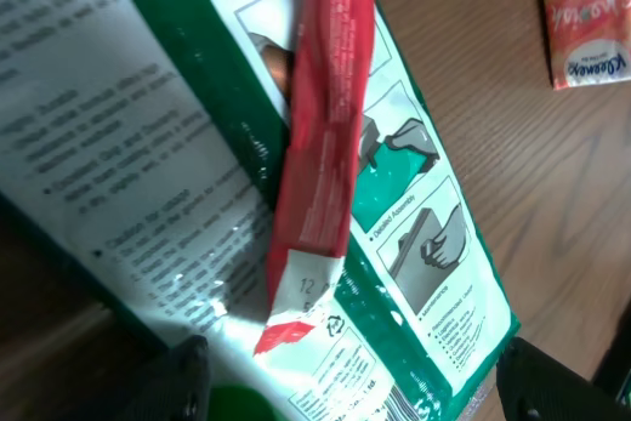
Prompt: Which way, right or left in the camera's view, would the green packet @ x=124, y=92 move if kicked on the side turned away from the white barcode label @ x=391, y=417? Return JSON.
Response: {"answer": "right"}

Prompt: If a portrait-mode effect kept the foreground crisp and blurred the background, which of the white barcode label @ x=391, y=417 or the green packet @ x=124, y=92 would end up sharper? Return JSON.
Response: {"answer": "the green packet"}

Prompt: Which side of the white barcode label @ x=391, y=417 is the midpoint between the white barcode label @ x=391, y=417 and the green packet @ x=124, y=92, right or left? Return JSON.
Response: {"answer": "left"}

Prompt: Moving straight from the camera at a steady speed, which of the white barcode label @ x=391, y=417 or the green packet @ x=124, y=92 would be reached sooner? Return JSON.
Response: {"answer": "the green packet"}

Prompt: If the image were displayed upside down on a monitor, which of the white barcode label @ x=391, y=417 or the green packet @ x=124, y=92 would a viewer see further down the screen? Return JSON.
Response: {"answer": "the green packet"}

